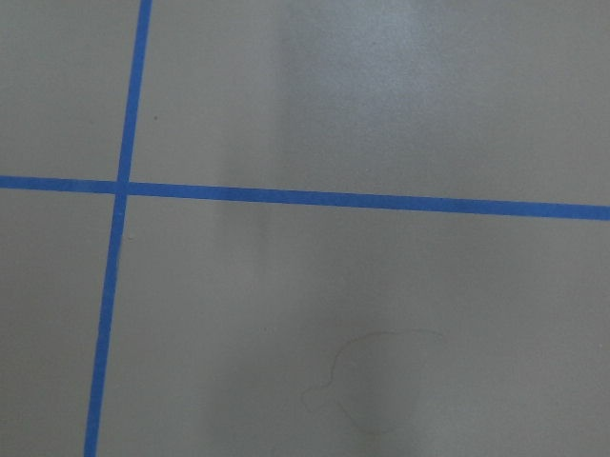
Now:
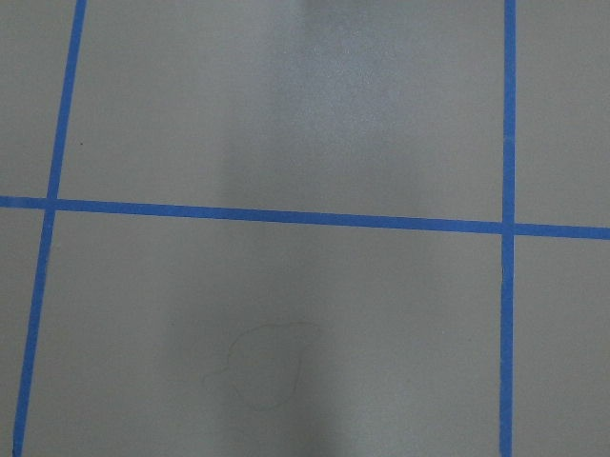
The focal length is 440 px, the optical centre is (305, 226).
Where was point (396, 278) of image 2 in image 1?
[539, 276]
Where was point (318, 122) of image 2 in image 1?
[436, 87]
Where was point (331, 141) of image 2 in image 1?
[452, 109]
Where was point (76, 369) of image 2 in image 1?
[154, 380]
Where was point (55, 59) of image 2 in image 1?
[124, 22]
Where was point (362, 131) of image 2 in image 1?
[491, 97]
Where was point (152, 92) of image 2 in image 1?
[236, 57]
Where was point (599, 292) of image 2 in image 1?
out of view
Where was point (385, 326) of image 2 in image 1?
[526, 335]
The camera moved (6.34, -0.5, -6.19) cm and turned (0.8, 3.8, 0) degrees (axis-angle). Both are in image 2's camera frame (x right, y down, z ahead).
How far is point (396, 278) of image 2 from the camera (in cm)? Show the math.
Match in image 1: (539, 276)
Lens distortion: small
With the camera's turn undone = (539, 276) rotated by (-0.8, -3.8, 0) degrees = (503, 281)
Shift in x = 503 - 396 = 107 px
Pixels from centre = 503 - 305 = 198 px
Depth = (focal length * move right - pixels from centre * move ahead) / shift = (440 * 6.34 - 198 * (-6.19)) / 107 = (2789.6 - (-1225.62)) / 107 = 4015.22 / 107 = 37.5 cm
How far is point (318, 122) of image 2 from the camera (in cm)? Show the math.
Match in image 1: (436, 87)
Lens distortion: small
With the camera's turn undone = (436, 87) rotated by (-0.8, -3.8, 0) degrees = (404, 96)
Shift in x = 404 - 318 = 86 px
Pixels from centre = 404 - 305 = 99 px
Depth = (focal length * move right - pixels from centre * move ahead) / shift = (440 * 6.34 - 99 * (-6.19)) / 86 = (2789.6 - (-612.81)) / 86 = 3402.41 / 86 = 39.6 cm
